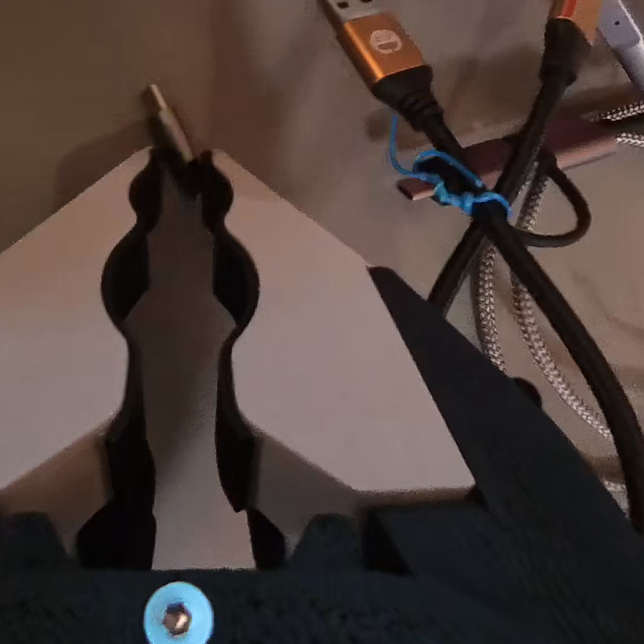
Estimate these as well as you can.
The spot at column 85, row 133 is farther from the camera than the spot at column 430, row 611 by 0.078 meters.
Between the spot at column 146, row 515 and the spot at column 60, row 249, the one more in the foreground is the spot at column 60, row 249.
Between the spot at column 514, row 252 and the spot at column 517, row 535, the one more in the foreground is the spot at column 517, row 535.
